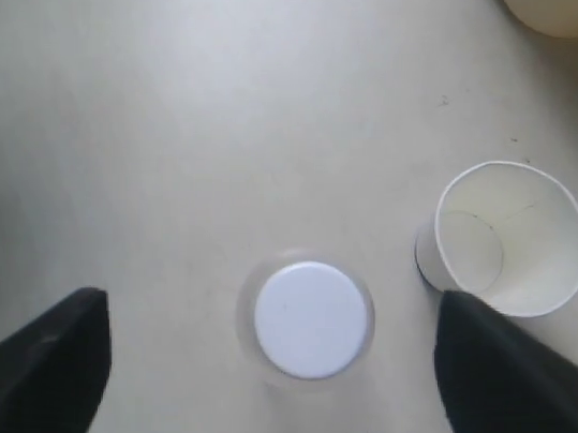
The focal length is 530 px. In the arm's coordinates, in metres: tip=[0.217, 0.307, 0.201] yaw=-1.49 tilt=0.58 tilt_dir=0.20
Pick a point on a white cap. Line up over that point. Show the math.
White cap: pixel (310, 318)
Going straight down, the gripper lands at: (287, 319)
Gap right in the picture ≈ 0.008 m
Gap up in the picture ≈ 0.000 m
Picture right, in the arm's axes = (cos(yaw), sin(yaw)) = (cos(-1.49), sin(-1.49)) = (0.081, -0.997)
Picture up, in the arm's axes = (-sin(yaw), cos(yaw)) = (0.997, 0.081)
Move = gap right × picture right + gap up × picture up = 0.008 × (0.081, -0.997) + 0.000 × (0.997, 0.081) = (0.001, -0.008) m
New position = tip + move = (0.217, 0.307) + (0.001, -0.008) = (0.218, 0.299) m
Distance to move = √(0.001² + (-0.008)²) = 0.008 m
Already lined up (within 0.02 m)? 0.008 < 0.02, so yes
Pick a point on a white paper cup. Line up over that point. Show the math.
White paper cup: pixel (513, 239)
Going straight down, the gripper lands at: (287, 319)
Gap right in the picture ≈ 0.130 m
Gap up in the picture ≈ 0.047 m
Picture right, in the arm's axes = (cos(yaw), sin(yaw)) = (cos(-1.49), sin(-1.49)) = (0.081, -0.997)
Picture up, in the arm's axes = (-sin(yaw), cos(yaw)) = (0.997, 0.081)
Move = gap right × picture right + gap up × picture up = 0.130 × (0.081, -0.997) + 0.047 × (0.997, 0.081) = (0.057, -0.126) m
New position = tip + move = (0.217, 0.307) + (0.057, -0.126) = (0.274, 0.181) m
Distance to move = √(0.057² + (-0.126)²) = 0.138 m
Already lined up (within 0.02 m)? 0.138 ≥ 0.02, so no
